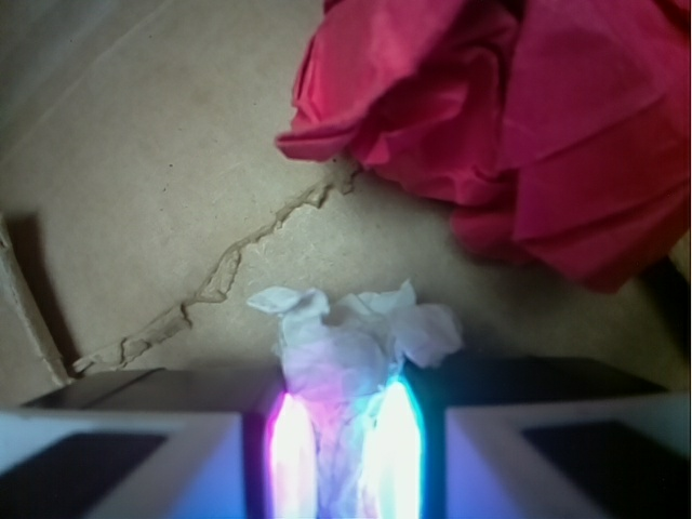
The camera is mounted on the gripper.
> So how far away from us is the surface at (134, 261) in this picture?
Roughly 3.0 in.
> Distance between the surface at (536, 94) and the surface at (662, 183) please
Roughly 0.6 in.
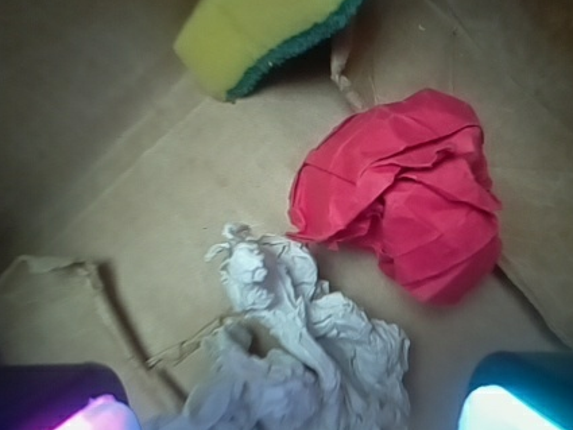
> So how far away from us is the surface at (286, 250) in this picture?
Roughly 4.7 in.
> Distance between the surface at (61, 252) and the surface at (78, 41) please
Roughly 2.8 in.
